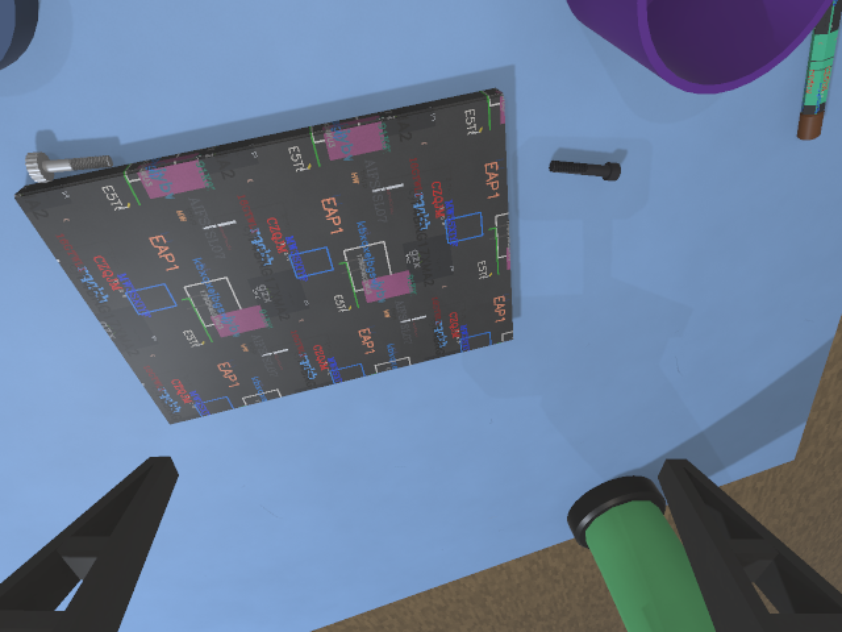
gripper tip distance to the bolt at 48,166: 20.9 cm
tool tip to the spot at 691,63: 18.1 cm
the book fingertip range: 17.4 cm
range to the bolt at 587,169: 25.5 cm
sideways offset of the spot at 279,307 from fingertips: left 7.4 cm
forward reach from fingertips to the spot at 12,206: 14.5 cm
